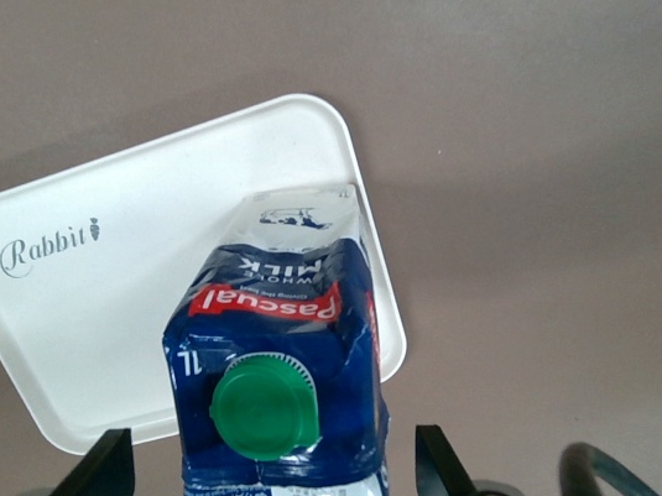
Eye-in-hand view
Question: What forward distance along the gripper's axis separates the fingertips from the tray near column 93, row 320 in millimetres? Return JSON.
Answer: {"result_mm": 198}

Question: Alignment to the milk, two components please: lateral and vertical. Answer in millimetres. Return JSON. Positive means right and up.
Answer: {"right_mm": 2, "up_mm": 37}

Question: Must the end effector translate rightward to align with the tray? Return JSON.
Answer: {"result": false}

